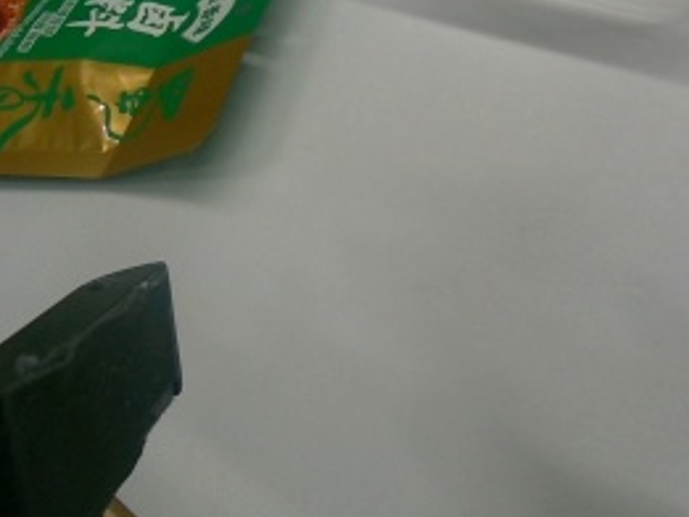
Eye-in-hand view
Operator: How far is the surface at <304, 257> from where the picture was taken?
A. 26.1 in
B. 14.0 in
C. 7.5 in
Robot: C.
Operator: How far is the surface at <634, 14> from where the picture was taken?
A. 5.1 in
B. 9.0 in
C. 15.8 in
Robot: B.
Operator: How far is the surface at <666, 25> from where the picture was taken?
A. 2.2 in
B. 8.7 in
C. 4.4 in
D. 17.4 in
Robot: B.
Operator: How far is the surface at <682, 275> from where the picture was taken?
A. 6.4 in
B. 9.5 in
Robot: A.
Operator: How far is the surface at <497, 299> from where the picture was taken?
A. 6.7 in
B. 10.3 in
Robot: A.
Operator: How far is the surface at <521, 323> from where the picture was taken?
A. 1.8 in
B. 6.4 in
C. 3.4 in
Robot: B.
